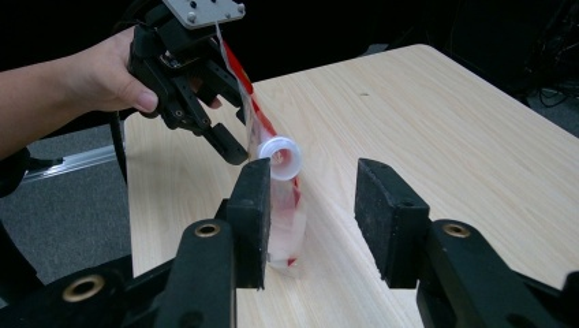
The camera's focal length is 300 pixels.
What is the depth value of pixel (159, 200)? 36.0 centimeters
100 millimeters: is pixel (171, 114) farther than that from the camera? yes
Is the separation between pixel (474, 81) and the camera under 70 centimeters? yes
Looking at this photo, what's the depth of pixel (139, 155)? 41.2 centimeters
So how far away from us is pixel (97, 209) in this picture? 107.9 centimeters
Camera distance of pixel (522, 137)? 41.9 centimeters
